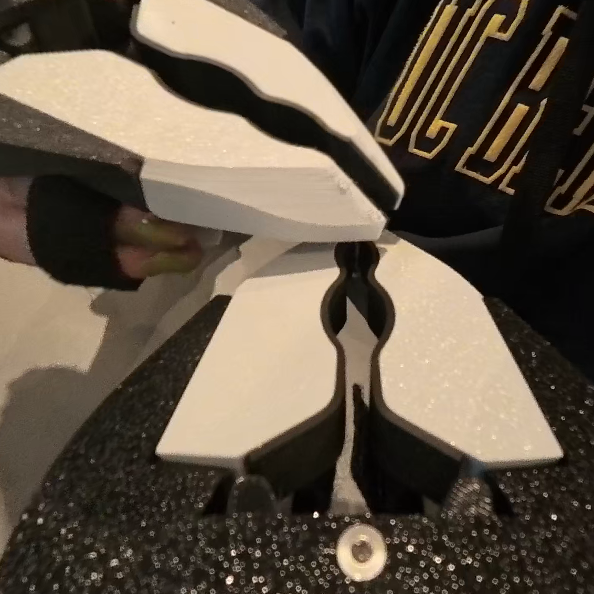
Range to point (525, 364)?
Around 3.0 inches.

Please estimate how far point (546, 84) lies from point (260, 33).
Close to 5.8 inches.

Camera-to-point (546, 84) range?
Its depth is about 7.1 inches.

What's the camera's distance to point (260, 33)?
4.7 inches or so.

Is point (46, 232) nearer to the camera than point (328, 63), or the other way round?
The nearer one is point (46, 232).

How far is point (269, 61) from where the picture was taken?
Somewhere near 4.4 inches.

What distance separates point (228, 303) from the camera?
About 3.8 inches.

